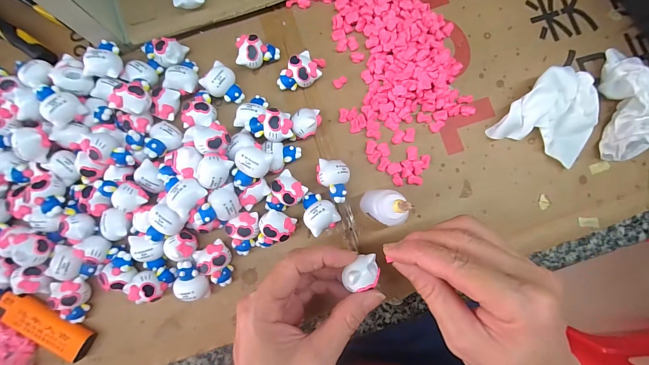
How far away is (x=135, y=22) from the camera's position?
0.885 feet

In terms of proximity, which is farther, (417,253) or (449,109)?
(449,109)

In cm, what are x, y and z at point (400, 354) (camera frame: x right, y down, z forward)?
(8.2, 18.4, 33.1)

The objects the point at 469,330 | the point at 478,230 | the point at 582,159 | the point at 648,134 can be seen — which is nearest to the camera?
the point at 469,330

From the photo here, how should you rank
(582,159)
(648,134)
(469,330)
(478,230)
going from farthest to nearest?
(582,159), (648,134), (478,230), (469,330)

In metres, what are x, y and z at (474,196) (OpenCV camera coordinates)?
(0.124, 0.012, 0.256)

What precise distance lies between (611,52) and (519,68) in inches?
2.62

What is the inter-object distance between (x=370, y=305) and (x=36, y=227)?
26.4 centimetres

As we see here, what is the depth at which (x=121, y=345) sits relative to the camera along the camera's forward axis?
0.25 meters

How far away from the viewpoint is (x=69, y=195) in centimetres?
25.0

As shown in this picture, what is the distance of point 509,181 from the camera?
0.839 ft

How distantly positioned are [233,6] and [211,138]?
0.418ft

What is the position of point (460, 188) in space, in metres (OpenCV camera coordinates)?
(0.113, 0.005, 0.257)

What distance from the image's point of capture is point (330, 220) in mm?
237

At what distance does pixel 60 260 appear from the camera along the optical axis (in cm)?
23.8

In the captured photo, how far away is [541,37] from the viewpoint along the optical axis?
0.27 metres

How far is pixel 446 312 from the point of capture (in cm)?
18.0

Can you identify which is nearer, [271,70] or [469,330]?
[469,330]

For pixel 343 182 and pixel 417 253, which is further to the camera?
pixel 343 182

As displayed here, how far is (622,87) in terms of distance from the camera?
245mm

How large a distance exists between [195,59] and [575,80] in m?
0.32

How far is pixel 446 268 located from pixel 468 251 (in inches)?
0.82

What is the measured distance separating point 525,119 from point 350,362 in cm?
29.5
